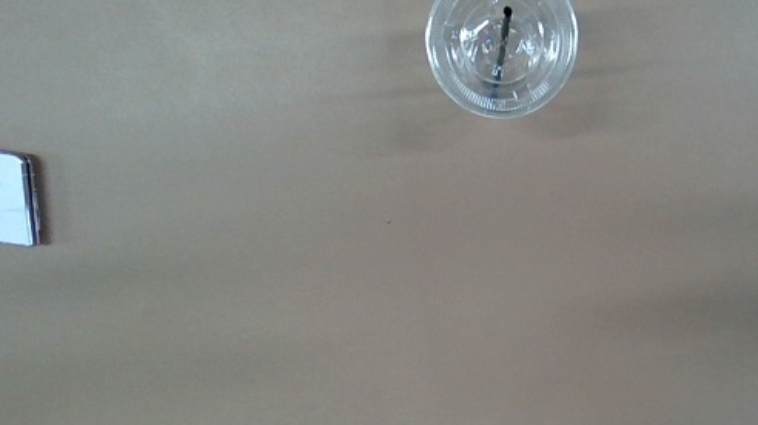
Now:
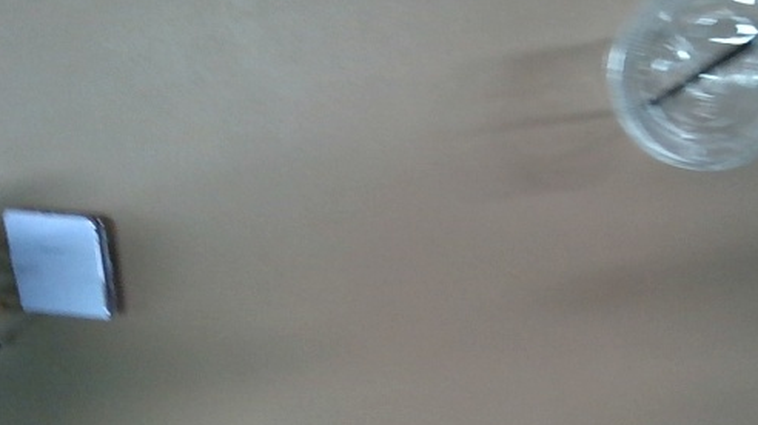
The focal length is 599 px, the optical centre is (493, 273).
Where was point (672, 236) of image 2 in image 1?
[522, 194]
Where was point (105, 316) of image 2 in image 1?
[27, 245]
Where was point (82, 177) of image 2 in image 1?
[13, 121]
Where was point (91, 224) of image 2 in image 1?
[19, 161]
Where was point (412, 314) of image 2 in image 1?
[301, 255]
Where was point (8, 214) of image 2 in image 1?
out of view
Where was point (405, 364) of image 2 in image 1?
[295, 299]
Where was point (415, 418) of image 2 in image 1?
[303, 349]
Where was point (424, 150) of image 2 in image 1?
[312, 111]
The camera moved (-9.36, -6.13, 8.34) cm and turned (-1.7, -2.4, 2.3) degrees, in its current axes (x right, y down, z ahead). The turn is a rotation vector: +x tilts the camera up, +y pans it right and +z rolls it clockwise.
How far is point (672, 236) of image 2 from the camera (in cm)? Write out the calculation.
Same point in image 1: (522, 194)
Lens distortion: small
Without the rotation = (522, 194) rotated by (1.7, 2.4, -2.3) degrees = (544, 174)
Shift in x = 544 - 672 = -128 px
Pixels from centre = 544 - 493 = 51 px
Depth = (focal length × move right - pixels from centre × move ahead) / shift = (599 × (-9.36) - 51 × 8.34) / (-128) = (-5606.64 - 425.34) / (-128) = -6031.98 / (-128) = 47.1 cm
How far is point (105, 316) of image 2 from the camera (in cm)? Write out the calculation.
Same point in image 1: (27, 245)
Lens distortion: small
Without the rotation = (27, 245) rotated by (1.7, 2.4, -2.3) degrees = (64, 246)
Shift in y = 246 - 316 = -70 px
Pixels from centre = 246 - 273 = -27 px
Depth = (focal length × move down - pixels from centre × move ahead) / shift = (599 × (-6.13) - (-27) × 8.34) / (-70) = (-3671.87 - (-225.18)) / (-70) = -3446.69 / (-70) = 49.2 cm
